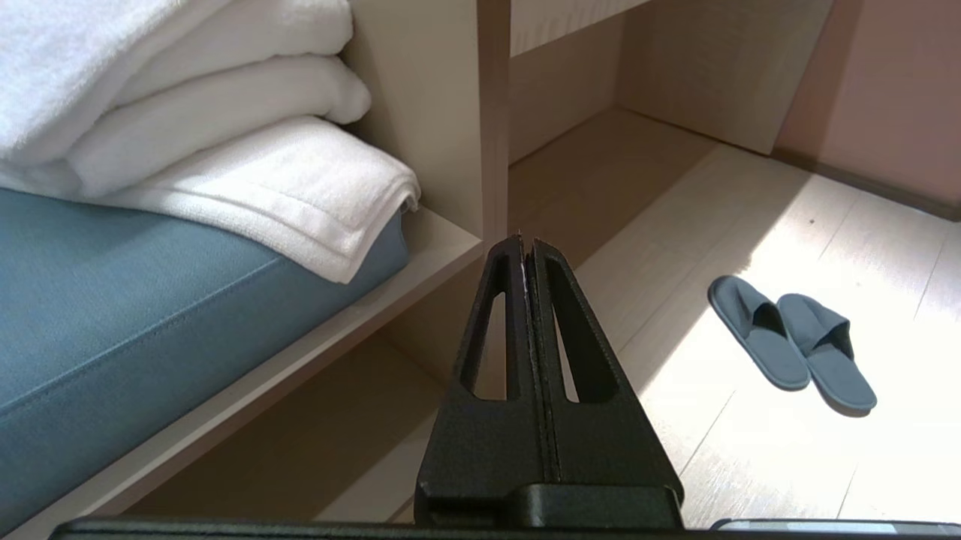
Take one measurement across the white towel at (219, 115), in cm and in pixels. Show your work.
Physical size ≈ 25.6 cm
Edges: (68, 161), (356, 75)
Size in pixels = sqrt((356 - 68)^2 + (161 - 75)^2) = 301 px
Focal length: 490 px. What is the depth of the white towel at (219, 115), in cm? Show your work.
Distance from the camera = focal length * physical size / size in pixels = 490 * 25.6 / 301 = 41.7 cm
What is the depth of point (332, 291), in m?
0.415
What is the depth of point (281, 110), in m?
0.441
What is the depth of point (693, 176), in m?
1.343
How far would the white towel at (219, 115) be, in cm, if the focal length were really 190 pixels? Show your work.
Distance from the camera = focal length * physical size / size in pixels = 190 * 25.6 / 301 = 16.2 cm
